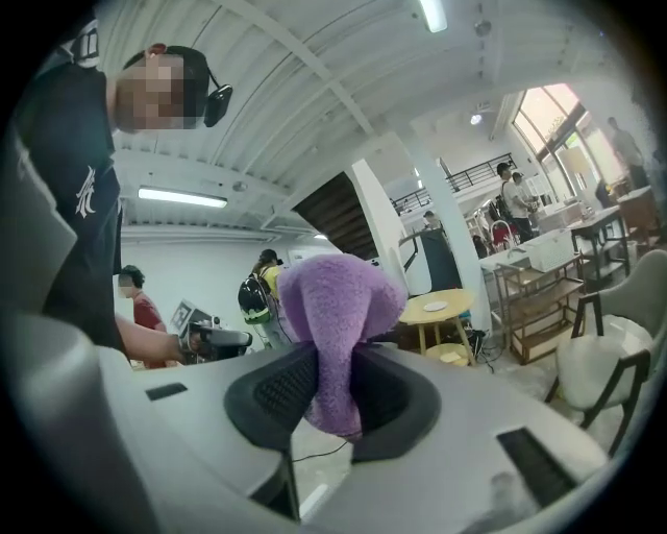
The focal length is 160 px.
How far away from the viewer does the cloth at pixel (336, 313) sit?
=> Roughly 9.8 cm
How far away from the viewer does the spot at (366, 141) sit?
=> Roughly 166.4 cm
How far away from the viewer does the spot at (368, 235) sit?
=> Roughly 336.0 cm
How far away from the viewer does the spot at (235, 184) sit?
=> Roughly 165.9 cm
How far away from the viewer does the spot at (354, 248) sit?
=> Roughly 381.4 cm
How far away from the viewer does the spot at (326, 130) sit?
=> Roughly 163.7 cm
